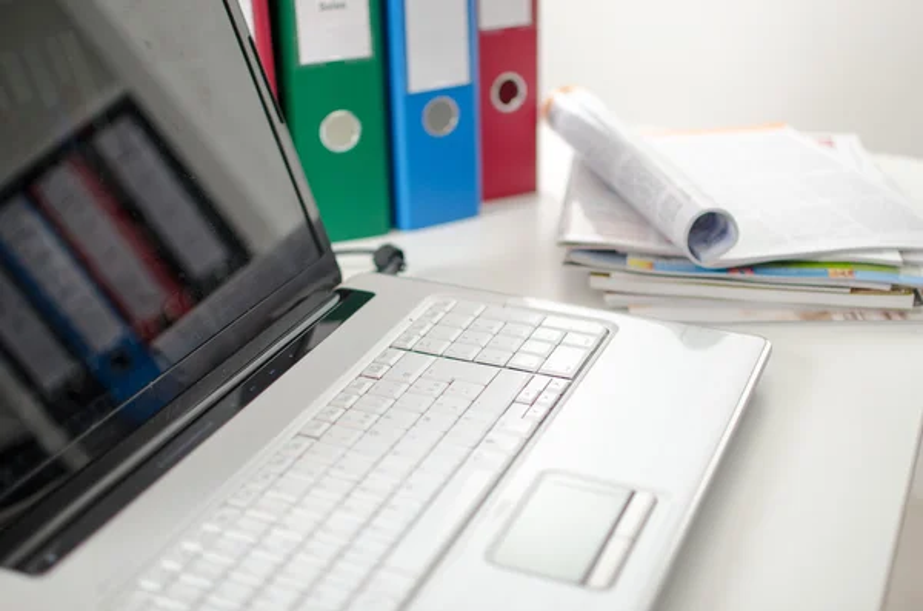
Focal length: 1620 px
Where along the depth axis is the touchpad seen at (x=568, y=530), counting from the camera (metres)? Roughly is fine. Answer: 0.79 metres.
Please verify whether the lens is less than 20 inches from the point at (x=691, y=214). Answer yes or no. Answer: No.
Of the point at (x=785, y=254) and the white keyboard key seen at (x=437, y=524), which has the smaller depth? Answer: The white keyboard key seen at (x=437, y=524).
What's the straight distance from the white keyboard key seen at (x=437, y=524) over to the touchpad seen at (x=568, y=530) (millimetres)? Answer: 64 millimetres.
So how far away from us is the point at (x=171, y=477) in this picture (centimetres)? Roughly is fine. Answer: 84 centimetres.
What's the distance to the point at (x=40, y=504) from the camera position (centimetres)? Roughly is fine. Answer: 82 centimetres.
